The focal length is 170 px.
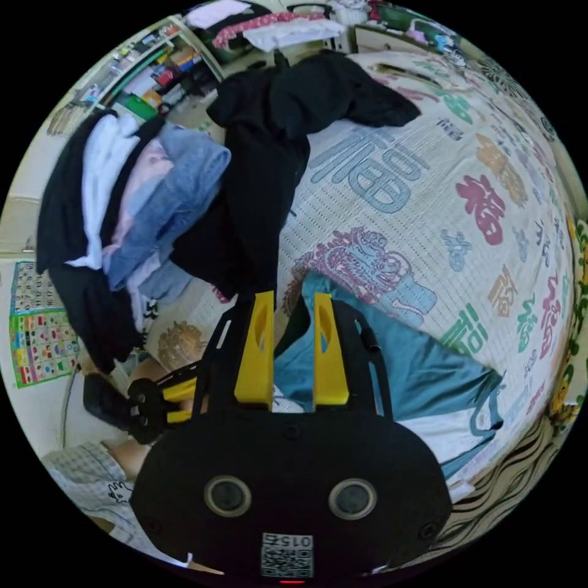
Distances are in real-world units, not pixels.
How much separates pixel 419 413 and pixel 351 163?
0.395m

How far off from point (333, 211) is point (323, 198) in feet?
0.078

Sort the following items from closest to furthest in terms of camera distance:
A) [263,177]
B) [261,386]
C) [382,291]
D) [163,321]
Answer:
[261,386]
[263,177]
[382,291]
[163,321]

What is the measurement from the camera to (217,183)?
0.173 meters

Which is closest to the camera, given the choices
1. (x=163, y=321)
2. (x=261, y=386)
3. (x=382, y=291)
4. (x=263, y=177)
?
(x=261, y=386)

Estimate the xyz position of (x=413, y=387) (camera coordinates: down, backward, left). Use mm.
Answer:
(131, -197, -175)

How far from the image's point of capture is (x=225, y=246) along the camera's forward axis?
0.195m

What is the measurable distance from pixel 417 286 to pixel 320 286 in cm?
13.1

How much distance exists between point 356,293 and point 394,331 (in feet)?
0.240

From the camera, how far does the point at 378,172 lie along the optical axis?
19.0 cm

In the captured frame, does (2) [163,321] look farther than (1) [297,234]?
Yes

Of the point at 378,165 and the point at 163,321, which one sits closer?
the point at 378,165

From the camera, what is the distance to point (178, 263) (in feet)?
0.660

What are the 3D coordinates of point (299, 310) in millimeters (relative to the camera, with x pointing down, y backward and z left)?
(16, -220, -5)

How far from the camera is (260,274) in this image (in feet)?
0.649

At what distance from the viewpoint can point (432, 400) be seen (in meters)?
0.186

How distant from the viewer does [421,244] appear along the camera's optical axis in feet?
0.613

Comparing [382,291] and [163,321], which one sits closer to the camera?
[382,291]

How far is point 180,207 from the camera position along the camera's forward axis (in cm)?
15.4

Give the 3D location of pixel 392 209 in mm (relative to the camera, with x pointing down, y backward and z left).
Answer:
(-121, -191, -132)

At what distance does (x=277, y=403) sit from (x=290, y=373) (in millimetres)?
68

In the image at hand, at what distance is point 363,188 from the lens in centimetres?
19.7

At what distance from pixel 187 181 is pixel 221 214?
5.9 centimetres
